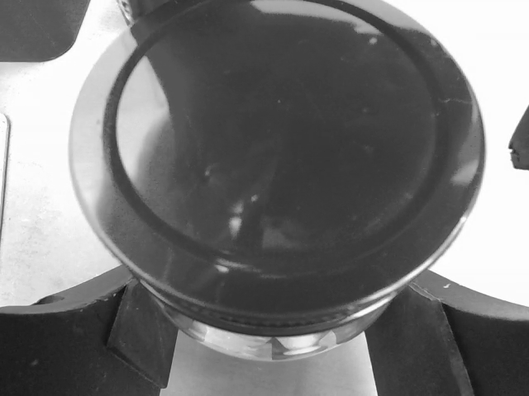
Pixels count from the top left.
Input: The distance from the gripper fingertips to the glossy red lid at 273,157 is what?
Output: 10.1 cm
